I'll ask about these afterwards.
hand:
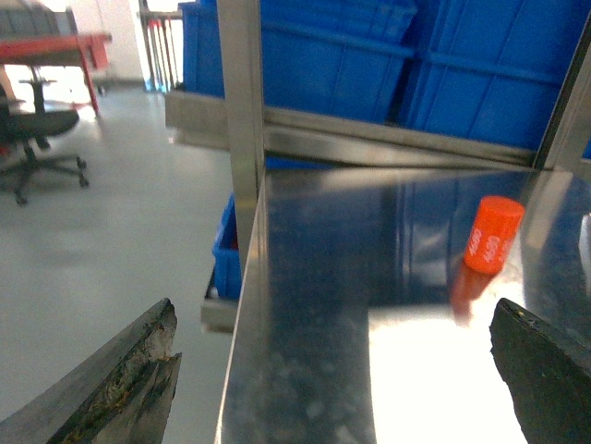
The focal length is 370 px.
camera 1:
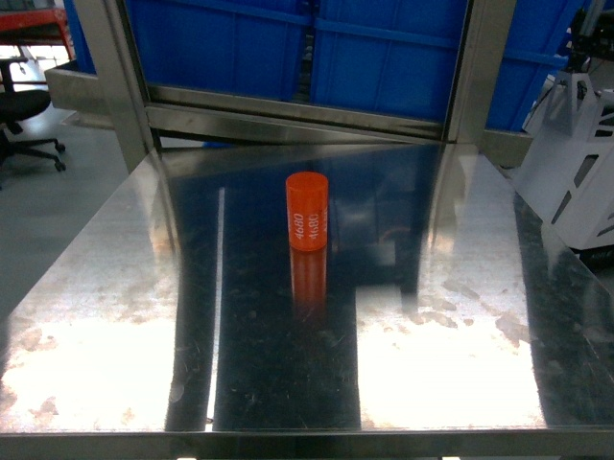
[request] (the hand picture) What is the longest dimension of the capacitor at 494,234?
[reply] 0.093 m, roughly.
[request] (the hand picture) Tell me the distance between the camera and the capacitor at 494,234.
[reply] It's 0.425 m away.
